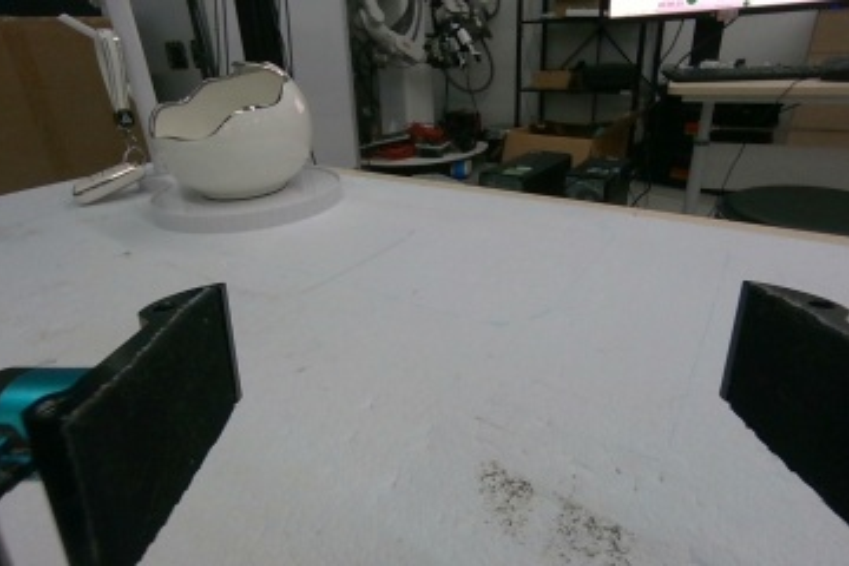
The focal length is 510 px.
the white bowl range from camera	38.8 centimeters.
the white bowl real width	12.3 centimeters.
